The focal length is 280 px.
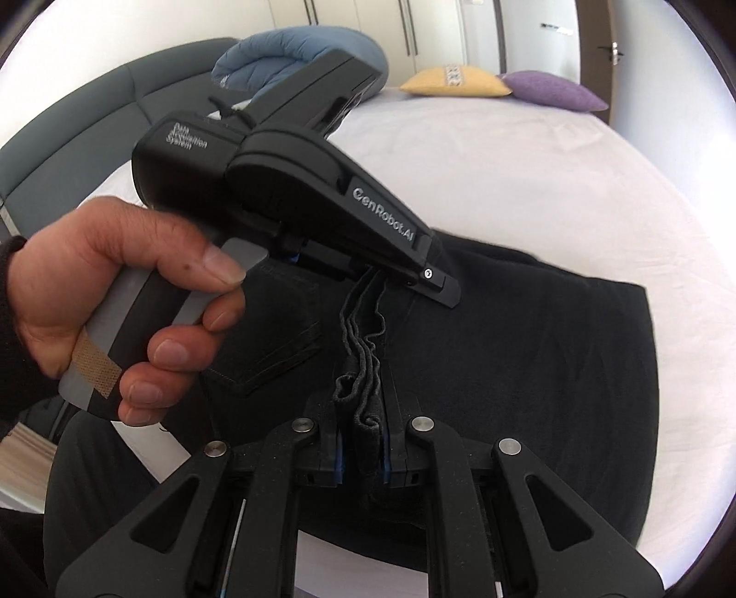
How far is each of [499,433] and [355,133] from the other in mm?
706

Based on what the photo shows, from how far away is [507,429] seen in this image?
0.104 meters

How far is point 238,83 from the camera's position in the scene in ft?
2.655

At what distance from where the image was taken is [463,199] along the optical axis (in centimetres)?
33.0

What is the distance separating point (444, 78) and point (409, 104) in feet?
0.763

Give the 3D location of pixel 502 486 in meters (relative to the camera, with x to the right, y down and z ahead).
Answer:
(0.035, 0.046, 0.051)

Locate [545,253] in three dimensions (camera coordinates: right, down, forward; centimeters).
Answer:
(19.1, -4.6, 24.2)

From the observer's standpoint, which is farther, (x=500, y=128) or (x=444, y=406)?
(x=500, y=128)

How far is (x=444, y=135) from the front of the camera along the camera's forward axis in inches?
20.44

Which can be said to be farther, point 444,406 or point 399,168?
point 399,168

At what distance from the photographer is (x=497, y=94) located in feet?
2.569

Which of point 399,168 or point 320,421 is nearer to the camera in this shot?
point 320,421

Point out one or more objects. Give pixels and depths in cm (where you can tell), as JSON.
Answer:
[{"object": "yellow pillow", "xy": [456, 81], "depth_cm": 80.6}, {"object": "black pants", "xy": [529, 350]}, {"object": "white bed", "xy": [529, 184], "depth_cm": 33.6}, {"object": "stitched back pocket", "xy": [267, 341]}, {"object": "dark grey headboard", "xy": [92, 120]}, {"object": "purple pillow", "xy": [552, 90]}]

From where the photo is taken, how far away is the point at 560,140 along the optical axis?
45.7 cm

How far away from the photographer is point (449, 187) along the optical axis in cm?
35.7

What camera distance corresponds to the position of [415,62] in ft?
6.042

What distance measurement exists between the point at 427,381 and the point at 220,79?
1307 mm

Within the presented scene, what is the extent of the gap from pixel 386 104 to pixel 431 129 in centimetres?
45.9
